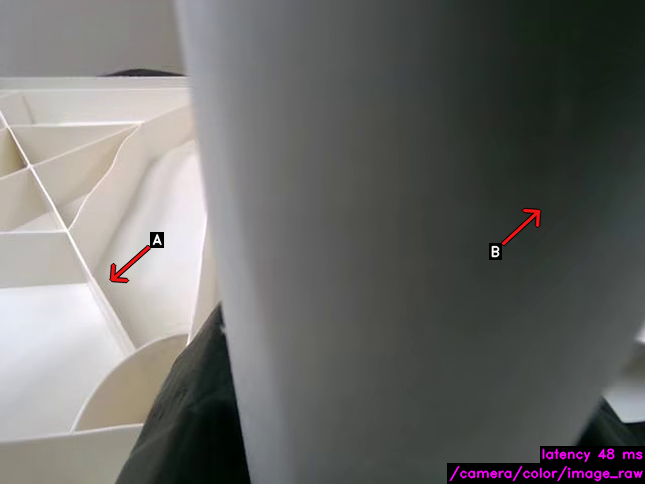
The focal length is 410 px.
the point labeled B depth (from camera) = 4.8 cm
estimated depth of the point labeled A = 29.9 cm
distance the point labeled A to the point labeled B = 31.1 cm
